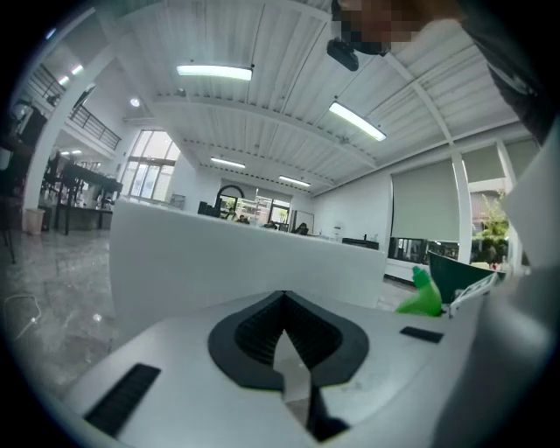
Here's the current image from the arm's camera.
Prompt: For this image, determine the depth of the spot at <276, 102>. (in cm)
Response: ~203.9 cm.

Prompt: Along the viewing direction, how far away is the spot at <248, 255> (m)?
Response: ~0.228 m.

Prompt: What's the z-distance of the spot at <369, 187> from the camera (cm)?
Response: ~350.6 cm.

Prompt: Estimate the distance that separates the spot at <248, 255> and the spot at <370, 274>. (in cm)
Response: ~33.4 cm.

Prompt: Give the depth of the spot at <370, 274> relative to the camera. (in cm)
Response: ~31.9 cm.

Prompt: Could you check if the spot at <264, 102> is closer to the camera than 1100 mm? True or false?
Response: False.

